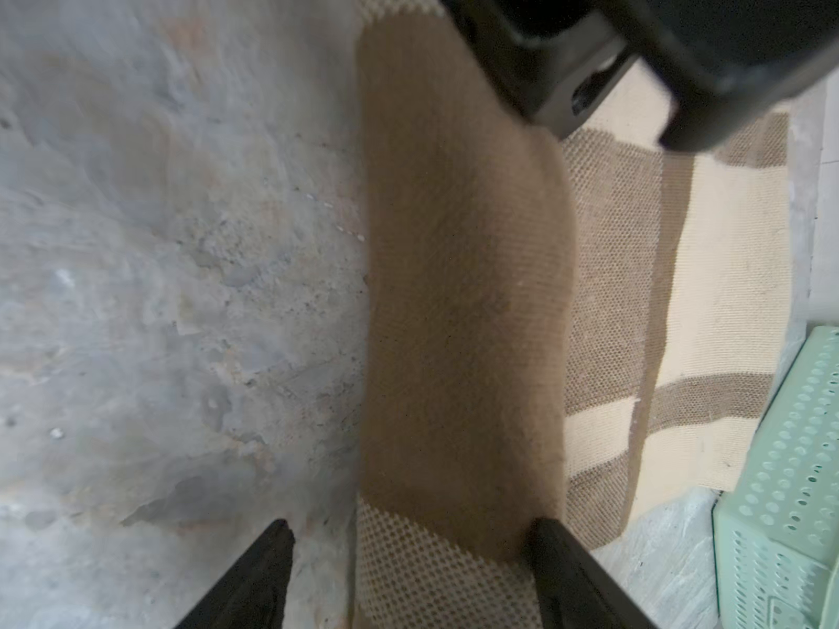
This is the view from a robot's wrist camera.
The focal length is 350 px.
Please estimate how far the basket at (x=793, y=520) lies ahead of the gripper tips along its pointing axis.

about 0.144m

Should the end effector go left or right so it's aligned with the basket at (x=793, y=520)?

right

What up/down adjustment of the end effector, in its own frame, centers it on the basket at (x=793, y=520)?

down: 0.194m

